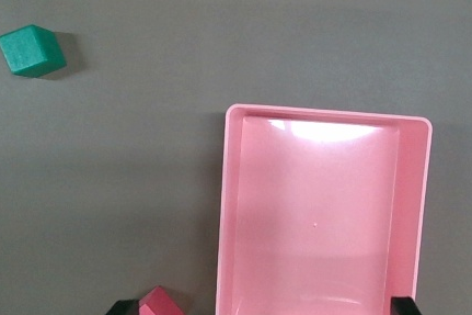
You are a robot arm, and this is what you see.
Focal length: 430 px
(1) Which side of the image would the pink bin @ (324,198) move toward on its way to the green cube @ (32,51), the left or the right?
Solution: left
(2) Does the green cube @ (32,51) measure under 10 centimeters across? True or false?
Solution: true
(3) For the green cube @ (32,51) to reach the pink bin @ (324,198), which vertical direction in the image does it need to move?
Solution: down
